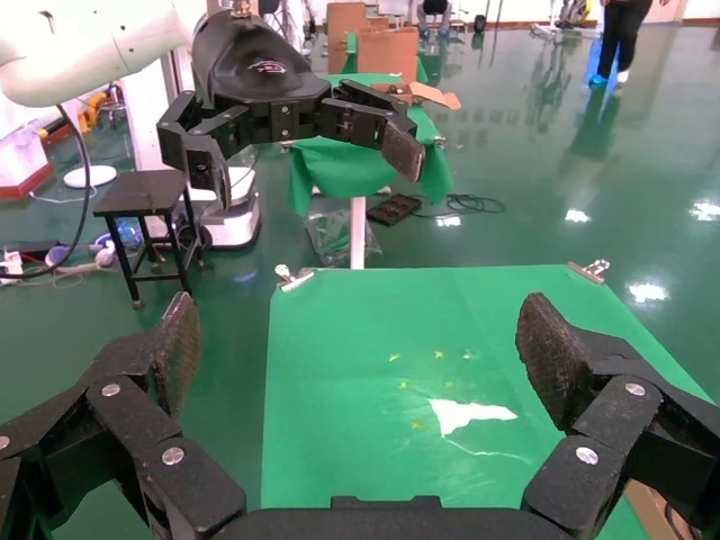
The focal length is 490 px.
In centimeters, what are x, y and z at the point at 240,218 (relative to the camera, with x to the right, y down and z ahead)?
(-56.8, -24.1, 228.2)

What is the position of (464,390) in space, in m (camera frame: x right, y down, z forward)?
(0.140, 0.165, 0.678)

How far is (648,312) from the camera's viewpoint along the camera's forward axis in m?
2.050

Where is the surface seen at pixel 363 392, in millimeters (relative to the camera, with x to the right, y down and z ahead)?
(4, 166, 669)

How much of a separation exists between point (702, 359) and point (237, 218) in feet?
6.333

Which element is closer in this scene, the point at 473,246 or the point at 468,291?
the point at 468,291

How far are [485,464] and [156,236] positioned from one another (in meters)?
1.987

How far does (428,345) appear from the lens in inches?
29.59

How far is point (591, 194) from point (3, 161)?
3326mm

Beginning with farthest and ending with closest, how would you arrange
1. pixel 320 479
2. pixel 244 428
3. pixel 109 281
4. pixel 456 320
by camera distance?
pixel 109 281 > pixel 244 428 > pixel 456 320 > pixel 320 479

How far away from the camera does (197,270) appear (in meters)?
2.213

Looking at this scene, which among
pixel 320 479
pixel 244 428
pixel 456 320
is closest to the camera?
pixel 320 479

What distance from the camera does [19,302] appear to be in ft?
6.457

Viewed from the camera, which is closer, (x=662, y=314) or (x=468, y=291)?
(x=468, y=291)

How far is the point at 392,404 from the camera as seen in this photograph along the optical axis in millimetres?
653

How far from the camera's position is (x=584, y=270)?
0.939 metres

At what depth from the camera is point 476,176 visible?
3.163 metres

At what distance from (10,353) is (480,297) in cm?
176.6

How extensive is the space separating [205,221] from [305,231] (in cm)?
51.5

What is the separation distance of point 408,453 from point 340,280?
0.375m

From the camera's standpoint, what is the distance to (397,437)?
1.998 ft

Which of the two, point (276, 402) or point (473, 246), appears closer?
point (276, 402)

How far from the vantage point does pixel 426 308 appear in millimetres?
826
